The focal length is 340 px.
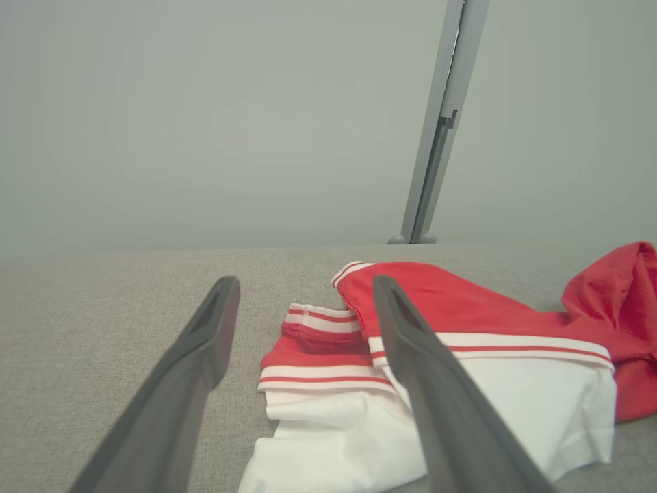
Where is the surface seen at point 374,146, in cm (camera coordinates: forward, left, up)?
(66.0, -8.8, 19.2)

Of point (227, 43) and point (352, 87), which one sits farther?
point (352, 87)

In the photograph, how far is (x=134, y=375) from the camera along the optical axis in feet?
0.731

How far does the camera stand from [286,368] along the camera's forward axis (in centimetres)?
22.3

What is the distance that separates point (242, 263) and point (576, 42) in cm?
73.0

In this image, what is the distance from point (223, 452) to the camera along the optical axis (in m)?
0.183

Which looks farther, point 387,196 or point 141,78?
point 387,196

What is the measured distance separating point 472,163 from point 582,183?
0.292 metres

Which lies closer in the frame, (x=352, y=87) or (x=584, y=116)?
(x=352, y=87)

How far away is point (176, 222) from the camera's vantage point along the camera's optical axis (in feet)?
2.134

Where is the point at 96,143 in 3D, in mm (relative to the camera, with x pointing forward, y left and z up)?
(556, 397, 178)

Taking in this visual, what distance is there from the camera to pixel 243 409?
20.8 centimetres

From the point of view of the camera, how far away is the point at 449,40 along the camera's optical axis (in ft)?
1.972

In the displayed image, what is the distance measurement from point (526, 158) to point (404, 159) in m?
0.276

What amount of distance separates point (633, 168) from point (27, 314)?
1.129 metres

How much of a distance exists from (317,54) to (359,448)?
1.911 feet

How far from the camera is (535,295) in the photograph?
352 mm

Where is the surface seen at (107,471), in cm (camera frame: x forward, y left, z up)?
(4.9, 3.5, -3.6)

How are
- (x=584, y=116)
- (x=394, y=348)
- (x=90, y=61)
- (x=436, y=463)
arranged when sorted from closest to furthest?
(x=436, y=463), (x=394, y=348), (x=90, y=61), (x=584, y=116)

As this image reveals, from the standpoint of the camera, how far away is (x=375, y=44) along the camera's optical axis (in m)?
0.578

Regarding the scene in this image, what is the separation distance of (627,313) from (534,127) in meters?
0.564

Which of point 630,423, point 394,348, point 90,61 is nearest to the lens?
point 394,348

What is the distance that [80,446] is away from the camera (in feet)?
0.580
